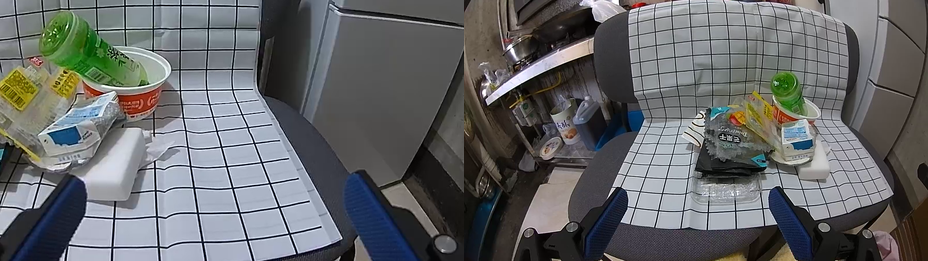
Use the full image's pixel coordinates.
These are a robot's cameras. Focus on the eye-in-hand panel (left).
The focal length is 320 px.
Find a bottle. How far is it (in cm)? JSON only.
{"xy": [85, 51], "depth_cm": 37.5}
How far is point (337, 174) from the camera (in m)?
0.40
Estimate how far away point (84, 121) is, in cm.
33.2
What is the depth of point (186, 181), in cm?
37.3
